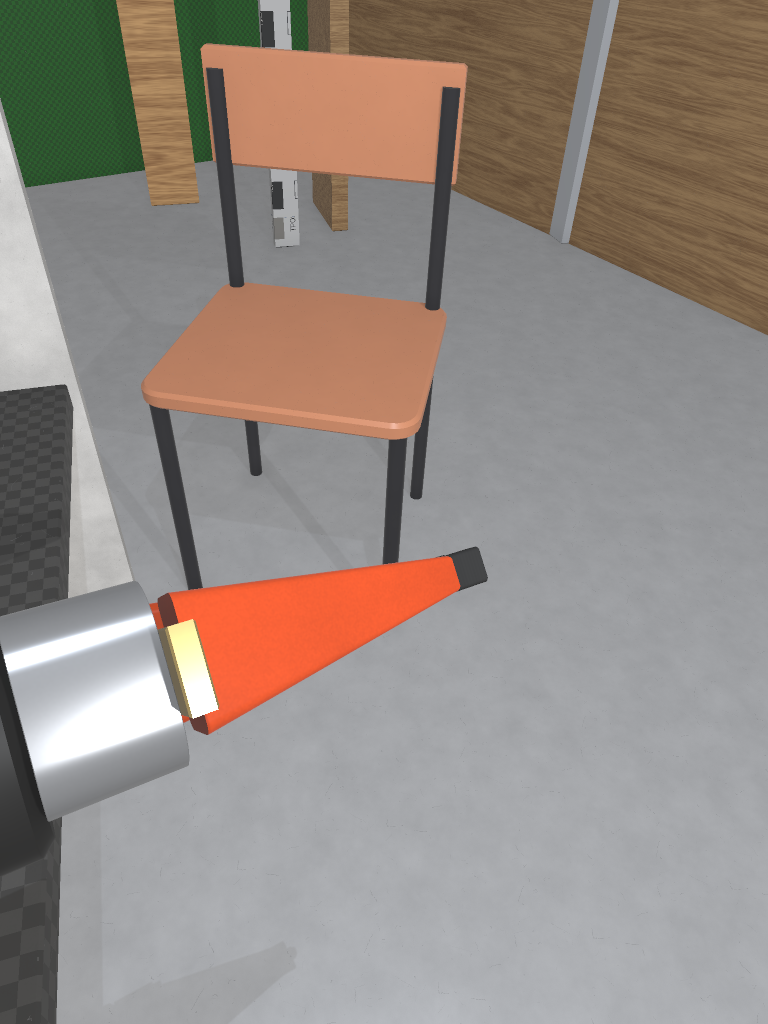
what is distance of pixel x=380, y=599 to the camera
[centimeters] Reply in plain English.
Depth: 19 centimeters.
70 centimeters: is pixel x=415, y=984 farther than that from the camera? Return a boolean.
True
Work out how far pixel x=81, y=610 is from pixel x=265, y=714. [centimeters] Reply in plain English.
I'd say 111 centimeters.
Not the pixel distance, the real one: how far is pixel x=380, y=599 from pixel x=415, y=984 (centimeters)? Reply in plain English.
approx 93 centimeters
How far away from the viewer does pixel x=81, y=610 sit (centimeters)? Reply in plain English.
14 centimeters or so.
